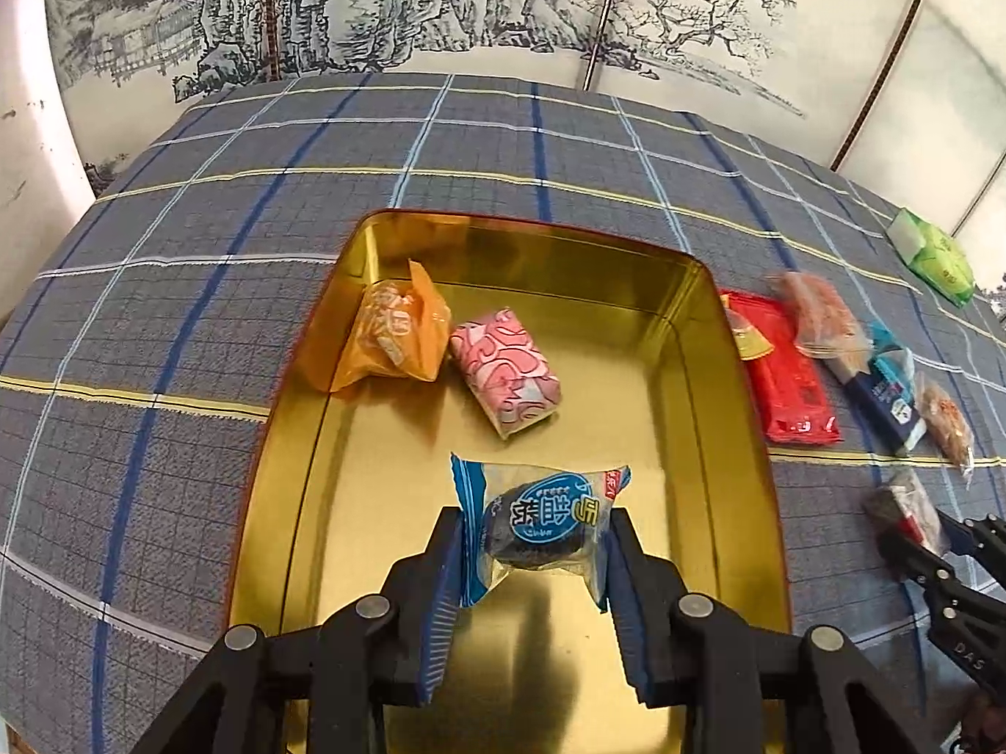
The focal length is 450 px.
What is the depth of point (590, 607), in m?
0.166
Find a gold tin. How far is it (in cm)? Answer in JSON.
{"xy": [728, 421], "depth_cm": 18.6}
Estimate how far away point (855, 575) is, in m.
0.188
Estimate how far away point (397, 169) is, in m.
0.305
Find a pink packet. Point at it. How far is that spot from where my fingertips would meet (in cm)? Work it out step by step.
Where the fingertips would meet: at (534, 524), depth ~ 13.1 cm
Pink packet: at (504, 368), depth ~ 18.6 cm
Ahead = object depth - fingertip depth = 18.6 - 13.1 = 5.5 cm
Right of the fingertips ~ -1.2 cm
Down from the fingertips ~ -5.0 cm
Straight-line distance = sqrt(ahead**2 + right**2 + down**2) = sqrt(5.5**2 + (-1.2)**2 + (-5.0)**2) = 7.5 cm
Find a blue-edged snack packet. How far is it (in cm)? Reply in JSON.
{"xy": [538, 519], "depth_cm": 11.1}
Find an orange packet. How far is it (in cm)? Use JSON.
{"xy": [391, 332], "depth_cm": 17.8}
